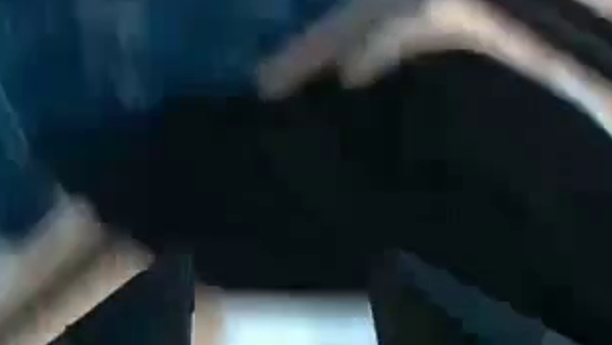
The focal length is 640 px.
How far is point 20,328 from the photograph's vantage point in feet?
1.303

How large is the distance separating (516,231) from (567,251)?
0.122ft

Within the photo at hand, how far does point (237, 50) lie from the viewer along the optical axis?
482 millimetres

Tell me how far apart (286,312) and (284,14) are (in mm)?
224

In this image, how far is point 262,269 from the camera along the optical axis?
1.458 feet

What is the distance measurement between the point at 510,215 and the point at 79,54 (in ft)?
1.068

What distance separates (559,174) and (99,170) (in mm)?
351

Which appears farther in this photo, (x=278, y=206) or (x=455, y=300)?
(x=278, y=206)

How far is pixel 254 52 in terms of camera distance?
499 mm

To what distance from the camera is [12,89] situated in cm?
36.2

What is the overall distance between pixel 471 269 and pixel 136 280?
0.400 m

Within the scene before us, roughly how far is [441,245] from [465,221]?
0.093ft

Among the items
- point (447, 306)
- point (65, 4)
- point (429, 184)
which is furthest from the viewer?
point (429, 184)

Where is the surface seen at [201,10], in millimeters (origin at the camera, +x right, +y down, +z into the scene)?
(-72, -110, 431)

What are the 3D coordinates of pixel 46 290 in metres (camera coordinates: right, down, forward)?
(-0.175, 0.080, 0.412)

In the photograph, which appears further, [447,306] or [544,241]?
[544,241]

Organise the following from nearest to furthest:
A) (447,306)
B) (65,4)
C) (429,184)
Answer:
1. (447,306)
2. (65,4)
3. (429,184)

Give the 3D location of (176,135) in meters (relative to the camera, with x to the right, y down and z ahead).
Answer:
(-0.098, -0.028, 0.471)

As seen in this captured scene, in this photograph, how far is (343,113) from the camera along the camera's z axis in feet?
1.694

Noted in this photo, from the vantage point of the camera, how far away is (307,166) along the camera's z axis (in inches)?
18.95

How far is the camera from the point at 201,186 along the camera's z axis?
18.01 inches

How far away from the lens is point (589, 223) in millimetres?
496
